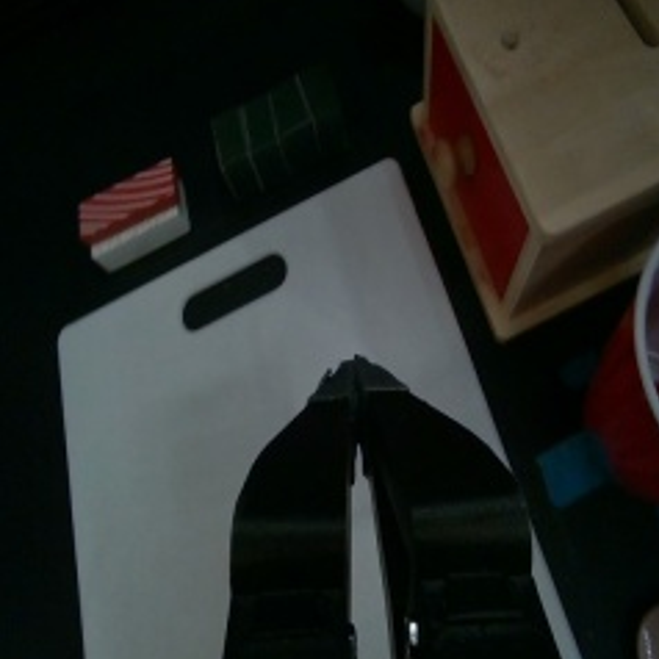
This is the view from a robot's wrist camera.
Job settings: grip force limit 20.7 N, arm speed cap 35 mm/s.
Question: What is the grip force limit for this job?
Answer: The grip force limit is 20.7 N.

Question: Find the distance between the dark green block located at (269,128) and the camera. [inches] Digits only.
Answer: 11.7

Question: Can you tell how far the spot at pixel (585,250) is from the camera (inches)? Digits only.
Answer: 7.8

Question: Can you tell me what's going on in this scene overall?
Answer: A dark two-fingered gripper is held over a pale board with a slot-shaped handle hole, resting on a dark surface. Around the board are a red-and-white striped block, a dark green block with pale lines, a wooden box with a red panel, and part of a red container with a white rim. The lighting is quite dim.

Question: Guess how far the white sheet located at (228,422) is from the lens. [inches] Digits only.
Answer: 11.2

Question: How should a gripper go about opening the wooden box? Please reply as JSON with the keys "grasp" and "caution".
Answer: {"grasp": "Close the fingers gently around the round knob on the front panel and pull slowly", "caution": "Stop if the box starts to slide or the panel resists"}

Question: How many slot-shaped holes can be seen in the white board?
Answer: There is one slot-shaped hole in the board.

